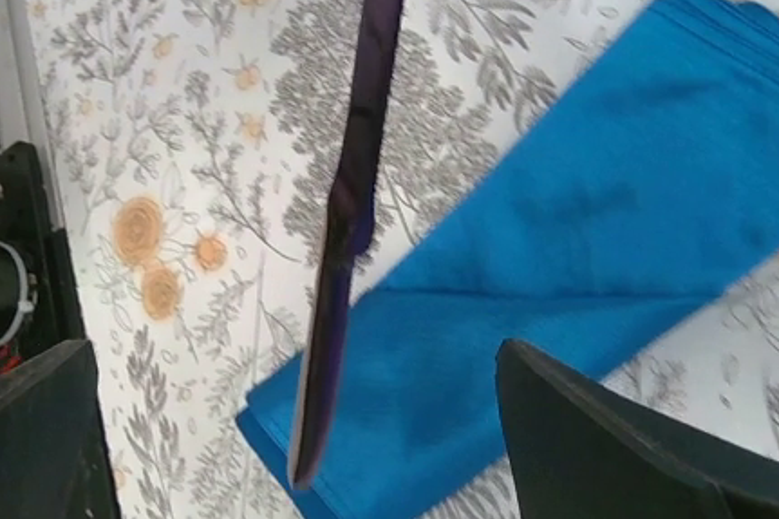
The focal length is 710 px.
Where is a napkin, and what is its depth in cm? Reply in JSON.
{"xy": [716, 131], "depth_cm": 23.7}
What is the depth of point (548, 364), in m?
0.127
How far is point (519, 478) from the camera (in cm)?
13.3
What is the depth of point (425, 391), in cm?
27.5
